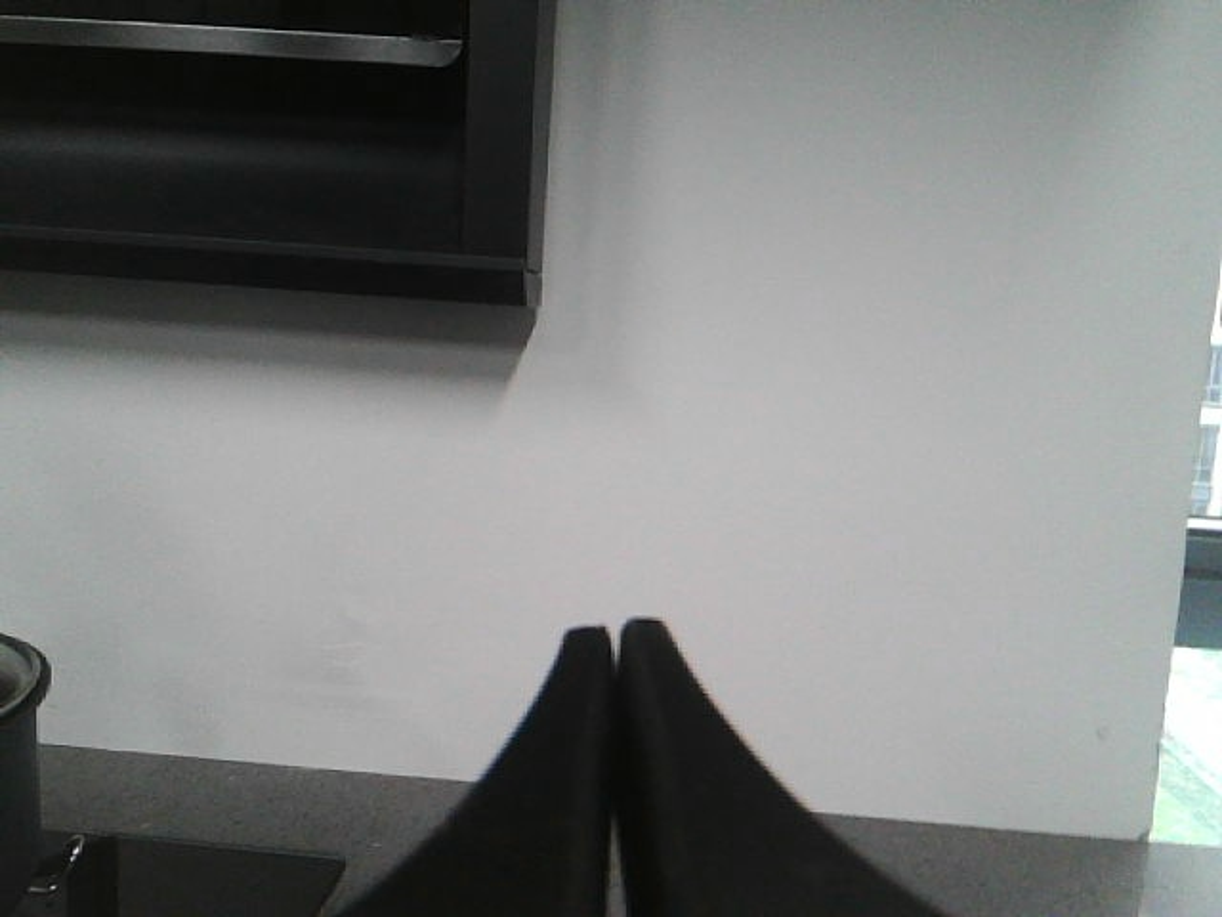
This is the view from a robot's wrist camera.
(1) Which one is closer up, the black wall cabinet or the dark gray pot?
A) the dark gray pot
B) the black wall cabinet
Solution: A
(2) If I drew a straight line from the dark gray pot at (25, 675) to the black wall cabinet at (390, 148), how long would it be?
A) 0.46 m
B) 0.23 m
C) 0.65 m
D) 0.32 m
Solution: D
